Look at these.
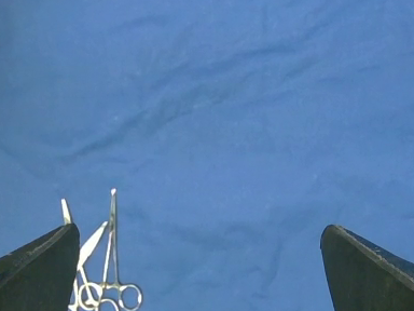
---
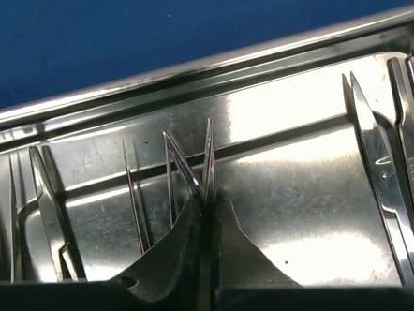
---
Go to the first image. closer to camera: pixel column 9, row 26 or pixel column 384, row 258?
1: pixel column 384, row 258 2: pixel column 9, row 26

1: pixel column 384, row 258

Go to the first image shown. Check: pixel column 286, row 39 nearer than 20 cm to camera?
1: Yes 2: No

2: No

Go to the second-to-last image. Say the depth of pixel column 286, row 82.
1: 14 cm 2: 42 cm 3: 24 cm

2: 42 cm

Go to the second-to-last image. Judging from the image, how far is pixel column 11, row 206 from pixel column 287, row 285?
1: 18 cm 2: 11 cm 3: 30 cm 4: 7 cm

3: 30 cm

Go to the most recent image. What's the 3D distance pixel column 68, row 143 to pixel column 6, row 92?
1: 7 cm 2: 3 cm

2: 3 cm

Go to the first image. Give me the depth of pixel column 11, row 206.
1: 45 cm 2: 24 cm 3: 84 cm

1: 45 cm

